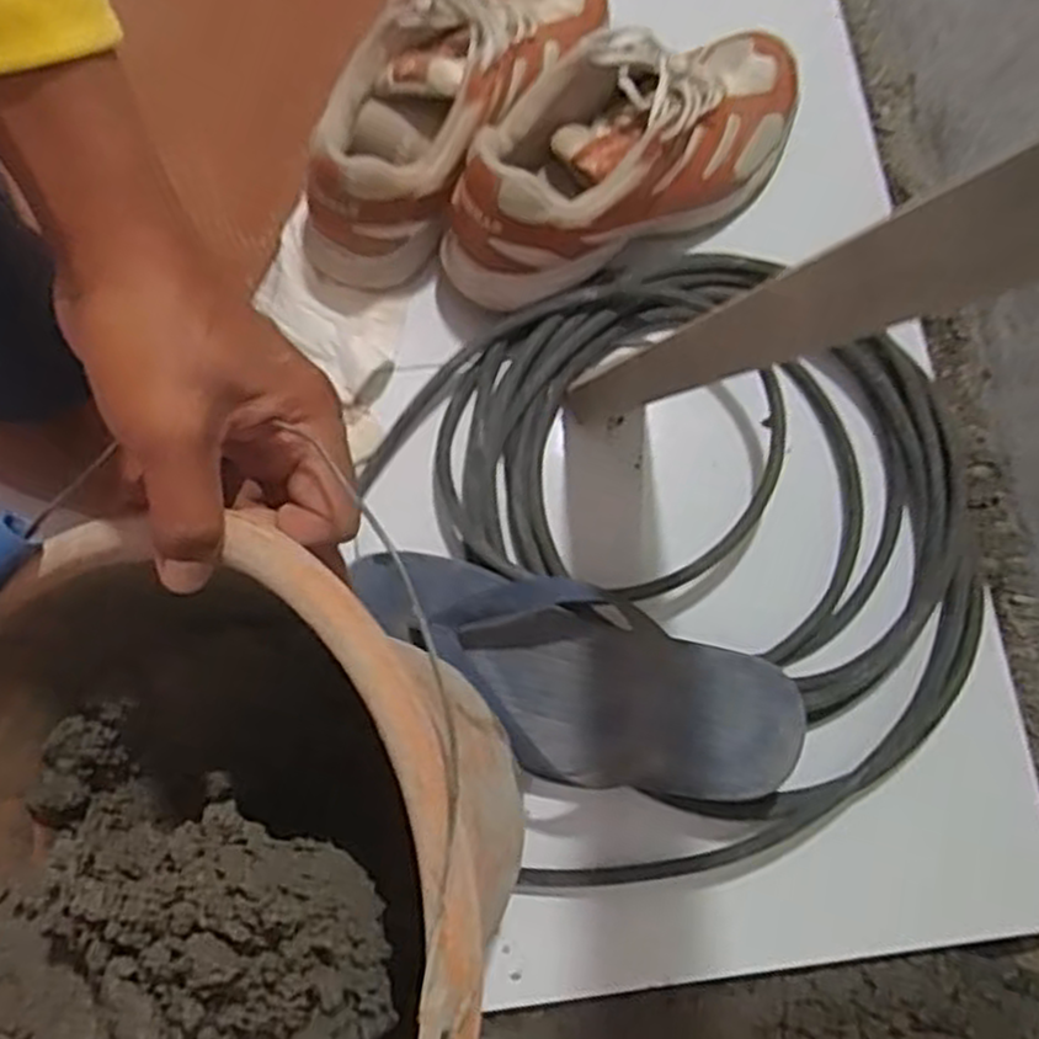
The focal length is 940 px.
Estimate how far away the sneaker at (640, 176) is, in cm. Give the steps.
Edge pixels: (444, 228), (798, 72)
Actual span across the line of sight ≈ 25.6 cm
Apparent span = √((798 − 444)² + (228 − 72)²) = 387 px
Distance = focal length × actual span / apparent span = 940 × 25.6 / 387 = 62.2 cm
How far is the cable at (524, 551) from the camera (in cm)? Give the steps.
Edge pixels: (583, 284), (806, 829)
Actual span across the line of sight ≈ 36.8 cm
Apparent span = √((806 − 583)² + (829 − 284)²) = 589 px
Distance = focal length × actual span / apparent span = 940 × 36.8 / 589 = 58.7 cm
